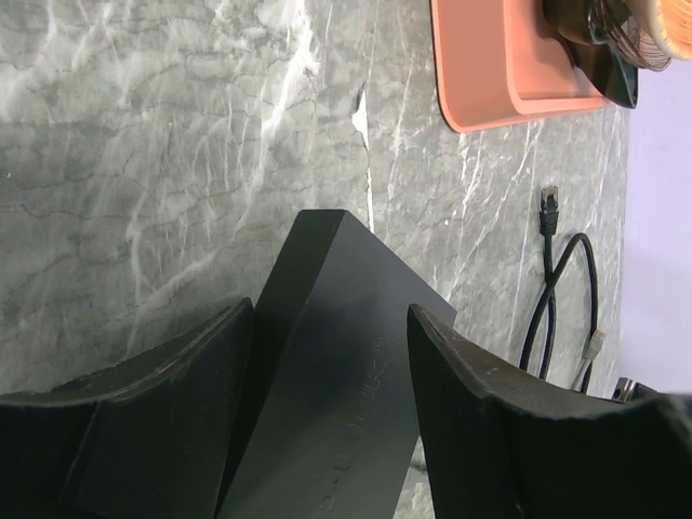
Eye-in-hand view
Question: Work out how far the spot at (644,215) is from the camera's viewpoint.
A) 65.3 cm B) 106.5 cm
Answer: A)

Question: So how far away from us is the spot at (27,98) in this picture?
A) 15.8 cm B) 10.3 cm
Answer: B)

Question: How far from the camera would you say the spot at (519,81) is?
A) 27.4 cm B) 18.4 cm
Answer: A)

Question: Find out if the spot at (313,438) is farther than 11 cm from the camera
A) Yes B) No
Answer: A)

